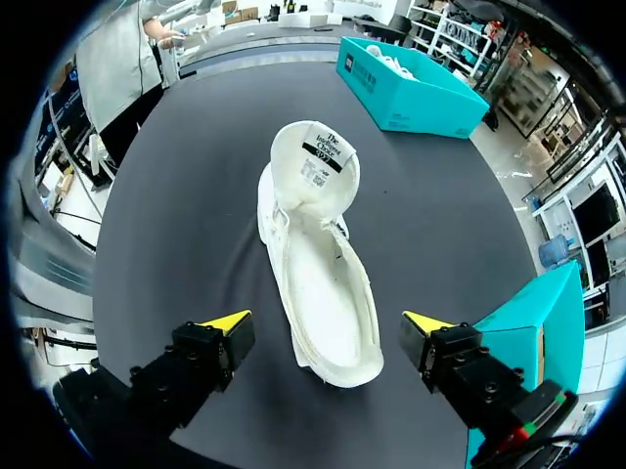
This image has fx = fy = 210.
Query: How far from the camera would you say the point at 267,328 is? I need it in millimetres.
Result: 227 millimetres, roughly.
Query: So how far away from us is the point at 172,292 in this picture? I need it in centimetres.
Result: It's 22.3 centimetres away.
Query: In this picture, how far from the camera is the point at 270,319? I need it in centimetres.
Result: Somewhere near 23.1 centimetres.
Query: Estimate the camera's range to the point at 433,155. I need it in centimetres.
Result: 38.2 centimetres, roughly.
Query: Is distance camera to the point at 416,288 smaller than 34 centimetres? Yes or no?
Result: Yes.
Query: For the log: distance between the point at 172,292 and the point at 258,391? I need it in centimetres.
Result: Somewhere around 17.8 centimetres.
